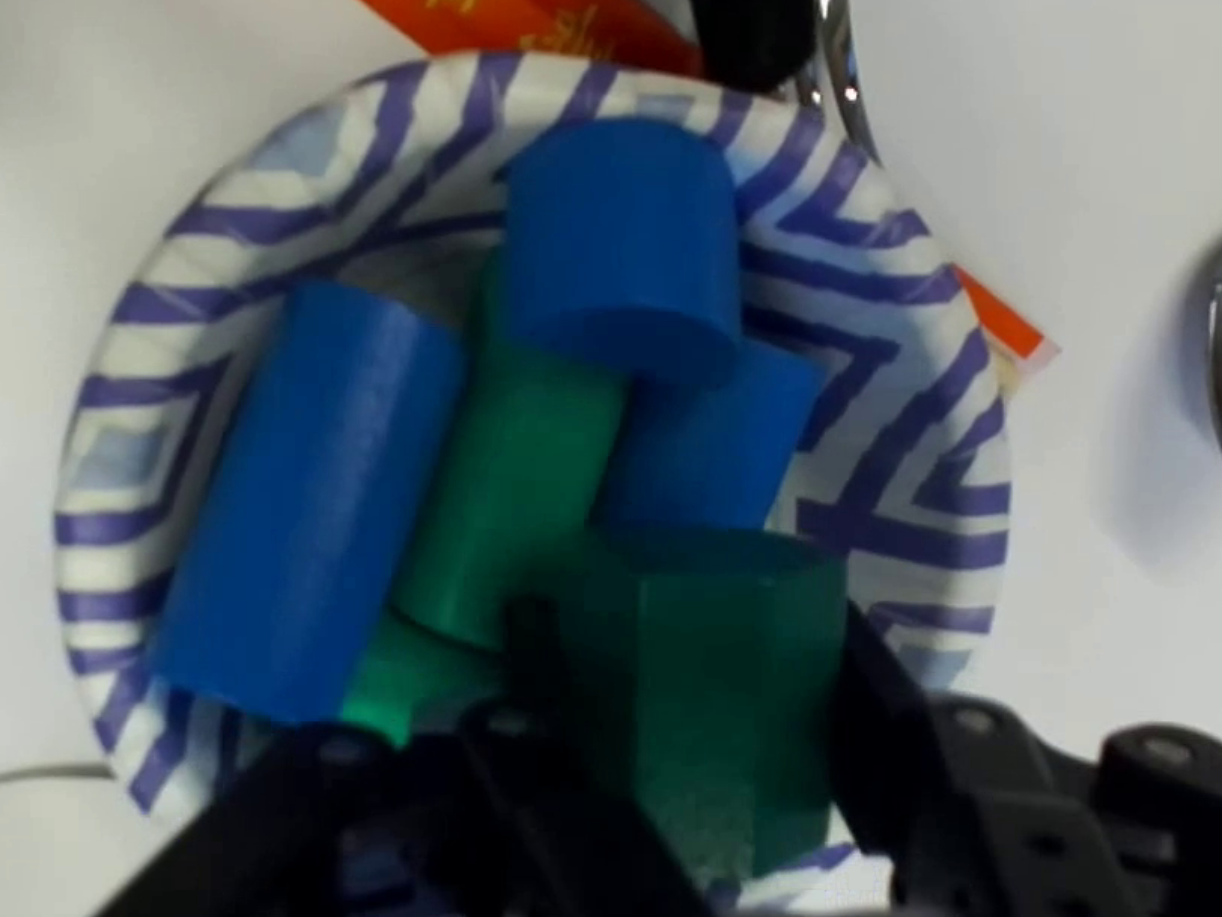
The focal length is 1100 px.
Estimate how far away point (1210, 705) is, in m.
0.249
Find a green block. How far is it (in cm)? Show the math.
Pixel: (541, 414)
Opposite edges: (448, 440), (599, 482)
Size in the image = √((599 − 448)² + (482 − 440)²) = 157 px
Actual size ≈ 2.4 cm
Distance from the camera = focal length × actual size ÷ size in the image = 1100 × 2.4 ÷ 157 = 16.8 cm
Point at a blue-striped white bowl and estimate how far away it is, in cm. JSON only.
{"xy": [360, 204], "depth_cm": 15.6}
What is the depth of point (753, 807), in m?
0.140
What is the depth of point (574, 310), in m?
0.153
